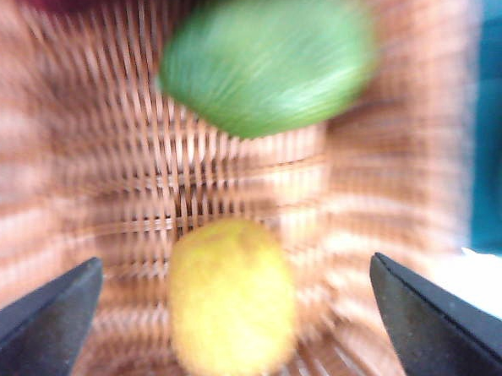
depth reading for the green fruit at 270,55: 0.153 metres
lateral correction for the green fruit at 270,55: Right
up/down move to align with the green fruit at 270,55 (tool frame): 0.061 metres up
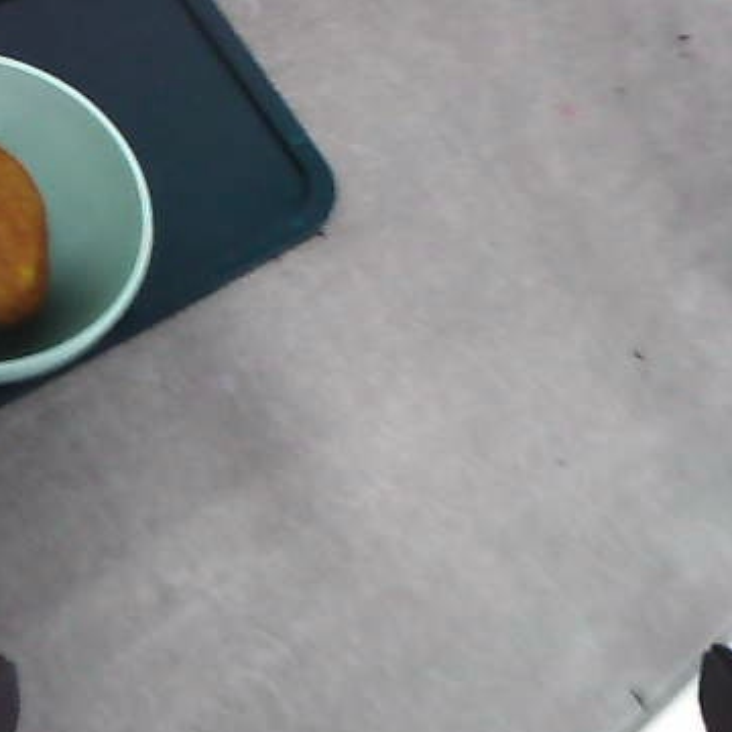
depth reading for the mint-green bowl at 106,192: 0.353 metres
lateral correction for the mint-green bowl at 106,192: Left
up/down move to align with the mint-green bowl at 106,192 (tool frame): 0.041 metres up
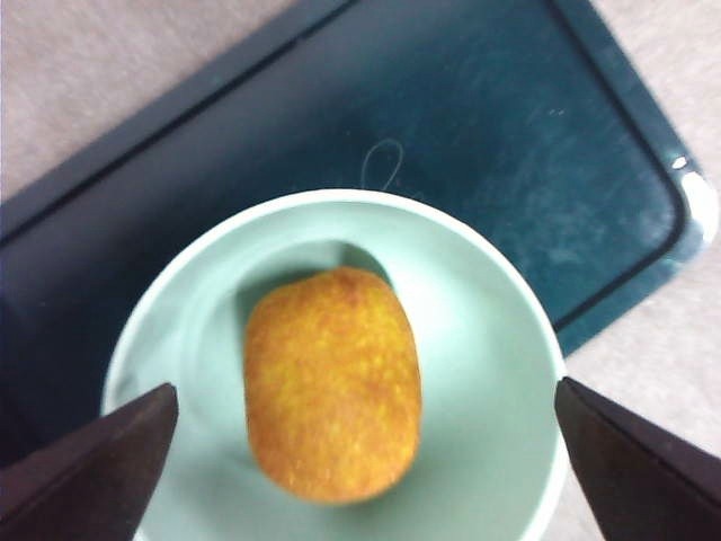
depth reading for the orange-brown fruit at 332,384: 0.143 metres
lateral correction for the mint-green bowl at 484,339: Right
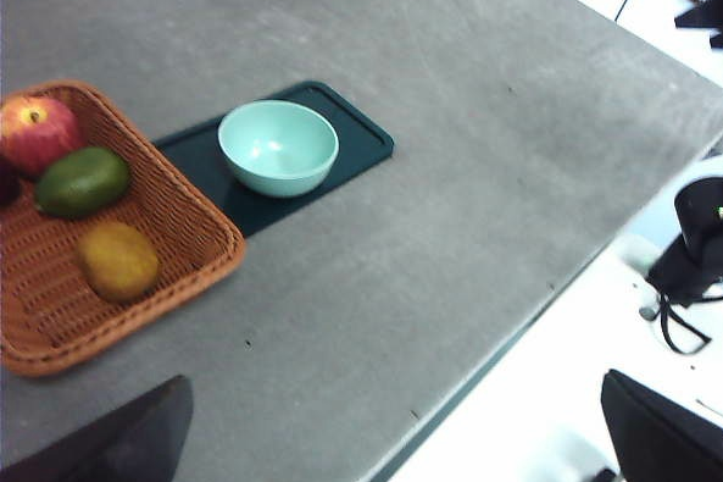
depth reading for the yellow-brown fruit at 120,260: 0.449 metres
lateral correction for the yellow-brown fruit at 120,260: Left
